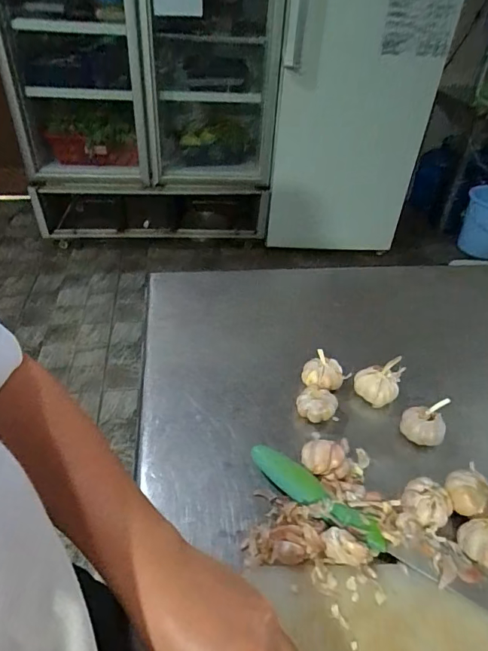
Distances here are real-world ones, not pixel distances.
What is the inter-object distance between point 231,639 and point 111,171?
7.382 ft

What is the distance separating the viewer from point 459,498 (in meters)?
0.405

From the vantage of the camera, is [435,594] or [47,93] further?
[47,93]

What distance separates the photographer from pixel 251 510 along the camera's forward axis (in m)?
0.411

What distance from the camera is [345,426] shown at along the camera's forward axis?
498mm

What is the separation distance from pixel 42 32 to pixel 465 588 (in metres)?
2.422

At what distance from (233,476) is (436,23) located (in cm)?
261.5

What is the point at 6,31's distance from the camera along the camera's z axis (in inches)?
73.17

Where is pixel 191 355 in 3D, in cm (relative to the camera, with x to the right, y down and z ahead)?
(-6.9, 3.9, 57.9)

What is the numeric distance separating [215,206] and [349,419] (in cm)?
216.4

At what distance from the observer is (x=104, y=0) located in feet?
5.605

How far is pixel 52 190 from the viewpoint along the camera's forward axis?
2.329m

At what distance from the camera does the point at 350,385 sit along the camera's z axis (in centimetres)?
53.1

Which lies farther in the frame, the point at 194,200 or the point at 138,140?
the point at 194,200

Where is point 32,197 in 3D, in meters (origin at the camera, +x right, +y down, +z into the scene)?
(-1.171, -0.709, 2.422)

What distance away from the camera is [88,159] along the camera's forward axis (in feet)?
7.124

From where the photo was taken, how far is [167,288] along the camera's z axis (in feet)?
2.278

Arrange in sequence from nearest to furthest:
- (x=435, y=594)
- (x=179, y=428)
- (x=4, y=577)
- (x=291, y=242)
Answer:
(x=4, y=577) → (x=435, y=594) → (x=179, y=428) → (x=291, y=242)

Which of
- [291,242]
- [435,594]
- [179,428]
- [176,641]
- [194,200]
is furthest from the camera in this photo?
[291,242]

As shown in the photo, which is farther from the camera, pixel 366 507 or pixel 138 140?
pixel 138 140

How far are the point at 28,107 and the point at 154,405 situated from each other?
2063 millimetres

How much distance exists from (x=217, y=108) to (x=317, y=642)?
2.331m

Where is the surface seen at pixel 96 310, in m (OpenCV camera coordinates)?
(-0.687, -0.072, 2.047)
